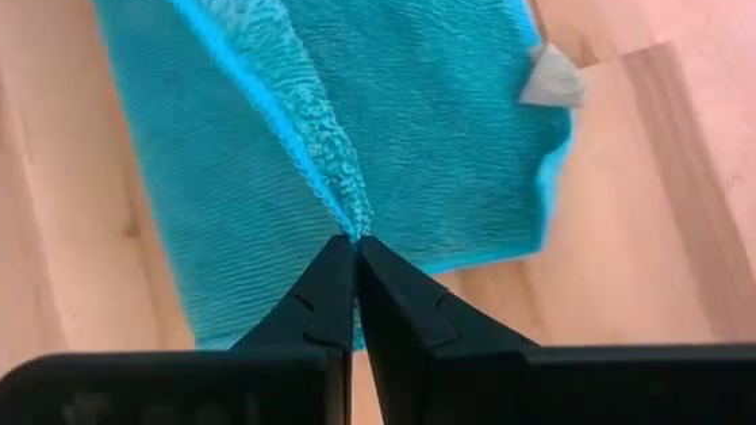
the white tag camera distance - 6.4 in
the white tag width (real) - 0.8 in
